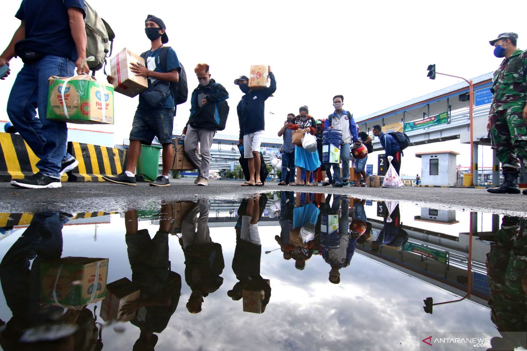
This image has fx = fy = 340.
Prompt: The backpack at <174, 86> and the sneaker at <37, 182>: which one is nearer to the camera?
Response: sneaker

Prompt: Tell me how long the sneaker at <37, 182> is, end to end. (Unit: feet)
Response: 1.0

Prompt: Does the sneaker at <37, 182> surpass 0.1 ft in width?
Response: yes

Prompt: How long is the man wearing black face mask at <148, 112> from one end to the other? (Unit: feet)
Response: 4.6

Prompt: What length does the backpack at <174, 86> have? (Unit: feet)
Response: 1.6

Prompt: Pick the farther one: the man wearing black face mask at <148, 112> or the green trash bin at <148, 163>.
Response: green trash bin

